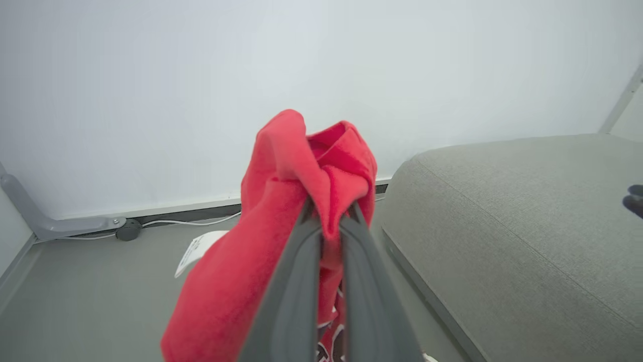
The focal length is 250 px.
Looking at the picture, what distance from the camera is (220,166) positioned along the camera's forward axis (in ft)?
2.266

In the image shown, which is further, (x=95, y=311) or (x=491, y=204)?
(x=95, y=311)

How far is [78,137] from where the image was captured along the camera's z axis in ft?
1.719

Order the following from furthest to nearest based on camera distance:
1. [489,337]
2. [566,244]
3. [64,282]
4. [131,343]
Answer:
[64,282]
[131,343]
[489,337]
[566,244]

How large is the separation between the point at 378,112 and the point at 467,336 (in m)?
0.607

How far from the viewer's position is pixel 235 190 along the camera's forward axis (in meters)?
0.750

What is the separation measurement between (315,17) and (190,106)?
1.200 ft

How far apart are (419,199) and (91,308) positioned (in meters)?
0.756

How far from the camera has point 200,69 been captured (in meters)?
0.543

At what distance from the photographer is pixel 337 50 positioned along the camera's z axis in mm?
624

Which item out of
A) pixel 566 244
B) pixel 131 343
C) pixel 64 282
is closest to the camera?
pixel 566 244

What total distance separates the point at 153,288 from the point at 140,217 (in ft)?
0.742

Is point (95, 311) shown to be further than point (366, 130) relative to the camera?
No

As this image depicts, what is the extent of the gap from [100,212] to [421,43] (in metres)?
1.006

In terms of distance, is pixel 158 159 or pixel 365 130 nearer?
pixel 158 159

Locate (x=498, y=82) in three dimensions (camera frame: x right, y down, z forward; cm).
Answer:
(65.3, -34.4, 87.3)

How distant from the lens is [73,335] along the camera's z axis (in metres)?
0.453

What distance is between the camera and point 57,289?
1.701 feet

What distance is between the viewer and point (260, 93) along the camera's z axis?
0.621 meters

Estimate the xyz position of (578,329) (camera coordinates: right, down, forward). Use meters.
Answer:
(0.335, 0.199, 0.291)

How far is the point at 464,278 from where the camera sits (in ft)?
1.429

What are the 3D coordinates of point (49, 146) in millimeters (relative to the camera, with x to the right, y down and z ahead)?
(-606, -66, 509)

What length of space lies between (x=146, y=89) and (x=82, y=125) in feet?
0.540
